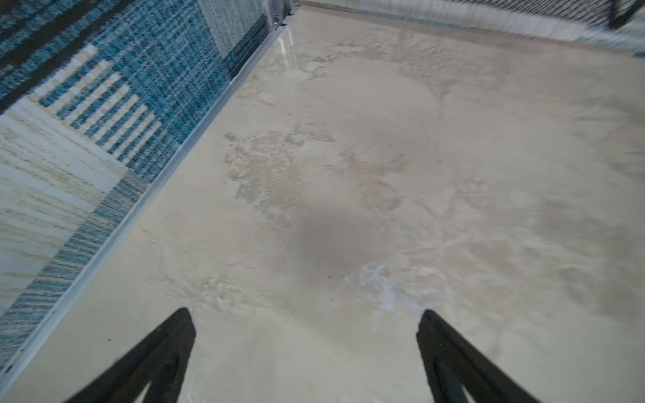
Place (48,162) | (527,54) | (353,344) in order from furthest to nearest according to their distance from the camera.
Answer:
(527,54)
(48,162)
(353,344)

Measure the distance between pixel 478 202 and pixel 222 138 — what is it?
27.9cm

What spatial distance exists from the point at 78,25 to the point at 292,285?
29.2cm

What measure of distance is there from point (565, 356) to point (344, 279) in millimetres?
157

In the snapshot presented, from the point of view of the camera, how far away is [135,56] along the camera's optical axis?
0.250m

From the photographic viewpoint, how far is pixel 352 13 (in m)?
0.359

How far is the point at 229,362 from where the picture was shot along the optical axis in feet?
0.575

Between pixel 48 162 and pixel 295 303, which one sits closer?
pixel 295 303

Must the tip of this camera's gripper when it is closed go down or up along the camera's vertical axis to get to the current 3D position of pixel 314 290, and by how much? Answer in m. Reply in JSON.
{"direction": "down", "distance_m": 0.025}

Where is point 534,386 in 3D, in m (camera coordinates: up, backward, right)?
(-0.119, -0.151, 0.150)

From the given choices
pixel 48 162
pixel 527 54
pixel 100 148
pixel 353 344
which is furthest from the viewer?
pixel 527 54

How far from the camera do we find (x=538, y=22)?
0.969 ft

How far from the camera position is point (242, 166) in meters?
0.253

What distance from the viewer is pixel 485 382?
0.064 m

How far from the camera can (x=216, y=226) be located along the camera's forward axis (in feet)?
0.739

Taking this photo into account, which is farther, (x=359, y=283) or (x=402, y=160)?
(x=402, y=160)

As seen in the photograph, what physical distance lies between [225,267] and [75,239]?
190 mm

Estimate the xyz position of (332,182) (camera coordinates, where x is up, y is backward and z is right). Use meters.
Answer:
(0.013, -0.233, 0.021)

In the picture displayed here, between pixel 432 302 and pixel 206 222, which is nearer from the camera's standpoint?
pixel 432 302

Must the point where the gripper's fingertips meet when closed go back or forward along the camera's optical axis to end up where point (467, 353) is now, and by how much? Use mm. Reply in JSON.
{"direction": "back", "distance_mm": 23}

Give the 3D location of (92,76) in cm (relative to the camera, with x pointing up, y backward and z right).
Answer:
(11.0, -22.3, -21.7)

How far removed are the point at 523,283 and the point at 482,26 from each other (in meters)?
0.324

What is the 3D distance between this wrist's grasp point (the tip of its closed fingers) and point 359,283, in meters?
0.105

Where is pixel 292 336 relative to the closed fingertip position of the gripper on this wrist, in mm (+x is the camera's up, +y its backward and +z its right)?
(-53, -84, -15)

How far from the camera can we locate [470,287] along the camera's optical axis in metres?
0.179

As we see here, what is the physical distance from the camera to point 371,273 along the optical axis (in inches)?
7.53

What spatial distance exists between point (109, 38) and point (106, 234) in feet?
0.676
